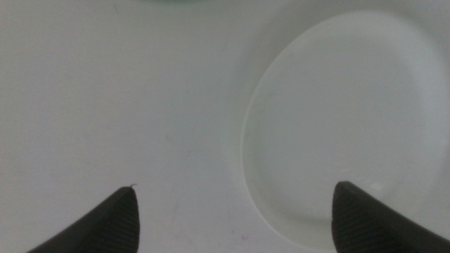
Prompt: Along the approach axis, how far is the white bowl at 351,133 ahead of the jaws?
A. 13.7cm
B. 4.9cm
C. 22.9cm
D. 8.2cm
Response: A

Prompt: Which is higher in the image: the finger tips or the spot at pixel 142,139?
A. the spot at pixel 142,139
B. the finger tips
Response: A

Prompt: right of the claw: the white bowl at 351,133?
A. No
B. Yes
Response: B

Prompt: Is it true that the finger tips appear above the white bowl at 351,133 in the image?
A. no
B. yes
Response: A

